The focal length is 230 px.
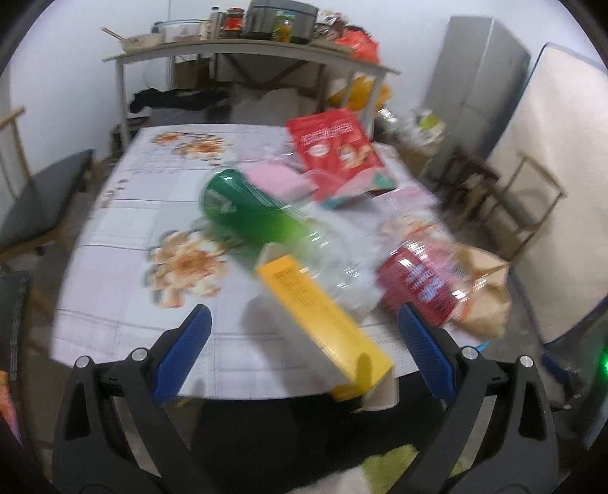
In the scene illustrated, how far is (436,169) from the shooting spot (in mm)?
1657

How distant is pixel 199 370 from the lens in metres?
0.166

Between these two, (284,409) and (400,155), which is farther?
(400,155)

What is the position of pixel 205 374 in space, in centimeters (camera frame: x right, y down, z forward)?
(-8.6, 11.5, 16.6)

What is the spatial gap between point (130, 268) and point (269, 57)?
1752mm

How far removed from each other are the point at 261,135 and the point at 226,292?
0.435 meters

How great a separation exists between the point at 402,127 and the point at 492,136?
0.889m

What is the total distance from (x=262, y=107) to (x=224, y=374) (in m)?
1.319

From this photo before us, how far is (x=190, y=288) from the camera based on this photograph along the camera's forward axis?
22.1cm

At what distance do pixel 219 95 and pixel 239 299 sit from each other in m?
1.203

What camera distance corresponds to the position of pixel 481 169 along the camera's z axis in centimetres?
113.1

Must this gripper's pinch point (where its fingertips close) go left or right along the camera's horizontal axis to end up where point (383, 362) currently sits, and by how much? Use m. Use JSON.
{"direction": "right", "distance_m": 0.052}

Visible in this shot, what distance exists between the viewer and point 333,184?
0.370m

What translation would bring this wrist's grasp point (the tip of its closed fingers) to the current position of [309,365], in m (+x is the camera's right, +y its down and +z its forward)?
(0.004, 0.076, 0.060)

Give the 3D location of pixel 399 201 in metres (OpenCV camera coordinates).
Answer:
(0.184, -0.079, 0.425)

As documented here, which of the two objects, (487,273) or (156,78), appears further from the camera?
(156,78)

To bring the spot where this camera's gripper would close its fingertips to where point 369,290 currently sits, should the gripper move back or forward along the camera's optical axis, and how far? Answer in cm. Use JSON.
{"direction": "forward", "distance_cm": 7.5}

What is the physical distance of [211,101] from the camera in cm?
92.3

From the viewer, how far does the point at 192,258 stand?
0.247 meters

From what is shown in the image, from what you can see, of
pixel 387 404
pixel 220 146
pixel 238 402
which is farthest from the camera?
pixel 220 146

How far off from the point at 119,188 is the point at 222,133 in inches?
11.64

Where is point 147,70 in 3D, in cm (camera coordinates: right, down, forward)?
(-92.8, -100.9, 85.2)

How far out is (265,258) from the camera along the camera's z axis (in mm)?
178

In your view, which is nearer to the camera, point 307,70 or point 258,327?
point 258,327

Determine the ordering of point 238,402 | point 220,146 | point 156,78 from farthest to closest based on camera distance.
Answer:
1. point 156,78
2. point 220,146
3. point 238,402

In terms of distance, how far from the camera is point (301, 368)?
0.190 meters

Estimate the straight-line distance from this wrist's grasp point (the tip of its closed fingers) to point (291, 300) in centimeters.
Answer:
2.9
